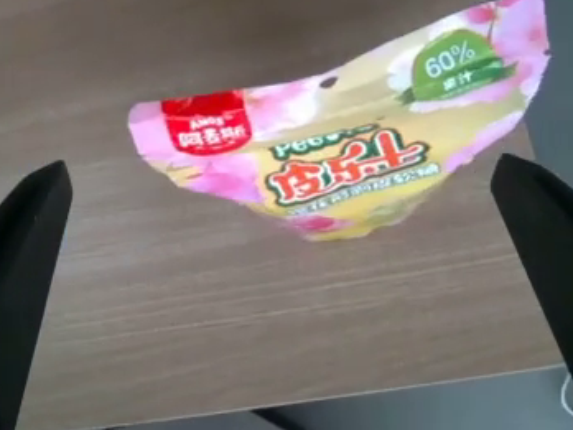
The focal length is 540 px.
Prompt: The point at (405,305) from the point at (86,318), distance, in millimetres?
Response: About 243 millimeters

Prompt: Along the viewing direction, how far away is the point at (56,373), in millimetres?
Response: About 407 millimeters

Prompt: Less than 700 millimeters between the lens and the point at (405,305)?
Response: Yes

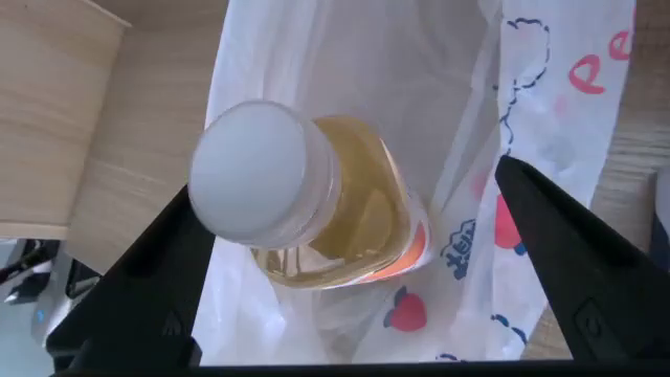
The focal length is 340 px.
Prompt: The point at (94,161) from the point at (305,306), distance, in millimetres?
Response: About 424 millimeters

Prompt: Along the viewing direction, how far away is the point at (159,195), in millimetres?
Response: About 390 millimeters

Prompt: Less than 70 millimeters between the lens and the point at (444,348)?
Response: No

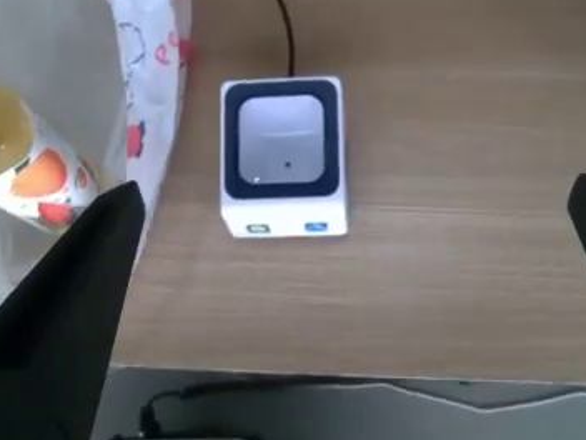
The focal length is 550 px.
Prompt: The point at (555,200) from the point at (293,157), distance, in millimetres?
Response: About 218 millimeters

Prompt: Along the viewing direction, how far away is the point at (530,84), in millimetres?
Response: About 467 millimeters

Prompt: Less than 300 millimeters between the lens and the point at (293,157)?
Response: No

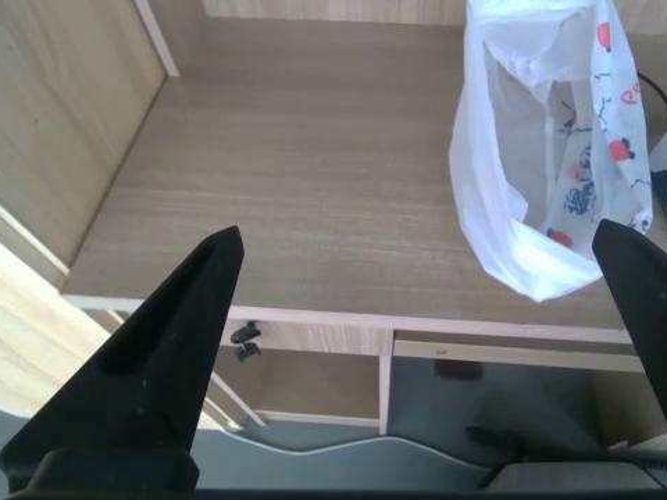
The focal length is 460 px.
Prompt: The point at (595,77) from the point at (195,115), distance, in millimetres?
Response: About 462 millimeters

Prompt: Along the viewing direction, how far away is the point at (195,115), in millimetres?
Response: About 591 millimeters

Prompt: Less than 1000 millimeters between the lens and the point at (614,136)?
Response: Yes

